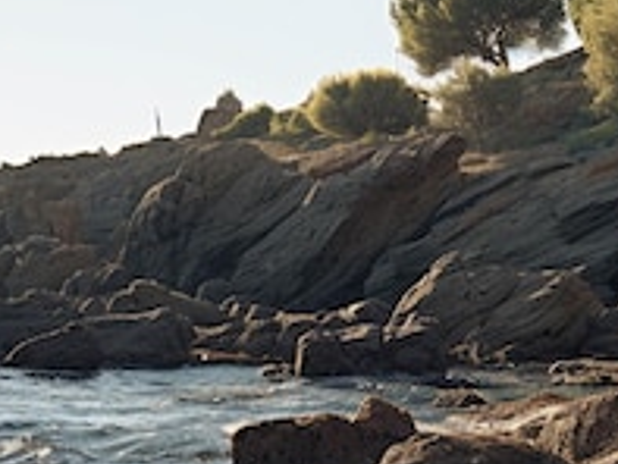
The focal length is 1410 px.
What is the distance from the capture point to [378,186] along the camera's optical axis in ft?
133

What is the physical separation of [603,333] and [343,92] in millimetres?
34053

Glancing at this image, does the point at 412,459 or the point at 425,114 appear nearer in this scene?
the point at 412,459

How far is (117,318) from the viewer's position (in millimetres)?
32389

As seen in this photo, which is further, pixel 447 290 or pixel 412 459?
pixel 447 290

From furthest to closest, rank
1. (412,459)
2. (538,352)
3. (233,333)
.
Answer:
(233,333) > (538,352) > (412,459)

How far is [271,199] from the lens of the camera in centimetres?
4602

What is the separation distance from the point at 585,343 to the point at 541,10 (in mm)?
40018

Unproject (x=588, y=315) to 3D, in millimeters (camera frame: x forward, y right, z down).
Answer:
(29044, 5824, 1734)

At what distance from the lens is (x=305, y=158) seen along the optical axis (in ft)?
169

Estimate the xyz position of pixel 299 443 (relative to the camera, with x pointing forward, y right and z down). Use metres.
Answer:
(15.55, -0.09, 2.33)

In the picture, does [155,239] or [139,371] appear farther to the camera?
[155,239]

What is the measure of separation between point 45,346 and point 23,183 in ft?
126

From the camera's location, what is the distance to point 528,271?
3302cm

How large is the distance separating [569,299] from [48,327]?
12.7m

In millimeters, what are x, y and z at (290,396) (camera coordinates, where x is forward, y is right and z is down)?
(24481, -309, 2845)

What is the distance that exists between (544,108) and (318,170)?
11401 millimetres

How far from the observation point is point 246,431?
1614 cm

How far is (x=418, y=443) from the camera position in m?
13.0

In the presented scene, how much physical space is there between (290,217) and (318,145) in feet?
61.9

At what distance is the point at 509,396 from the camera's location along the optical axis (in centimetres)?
2256

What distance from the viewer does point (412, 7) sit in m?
66.6

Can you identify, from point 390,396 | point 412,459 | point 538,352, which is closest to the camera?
point 412,459
